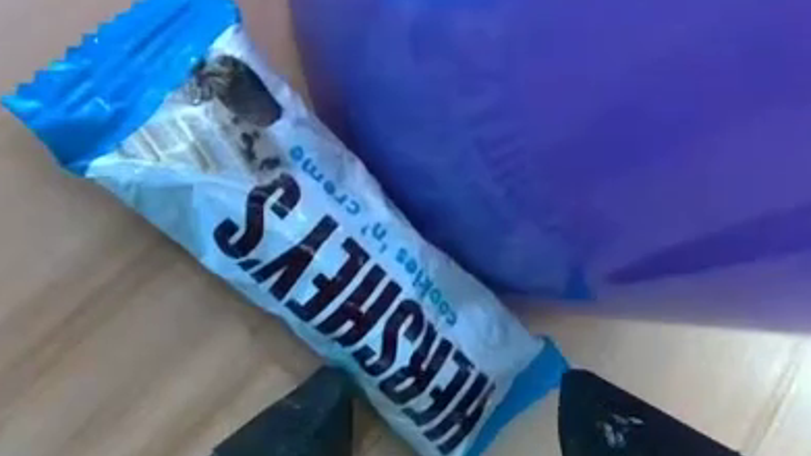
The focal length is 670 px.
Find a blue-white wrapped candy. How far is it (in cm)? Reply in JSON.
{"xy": [334, 264], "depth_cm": 9.5}
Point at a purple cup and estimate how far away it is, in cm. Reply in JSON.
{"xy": [668, 77], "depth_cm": 6.3}
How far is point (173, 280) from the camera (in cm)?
9.6
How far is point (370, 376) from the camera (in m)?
0.100
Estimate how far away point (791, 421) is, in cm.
17.0
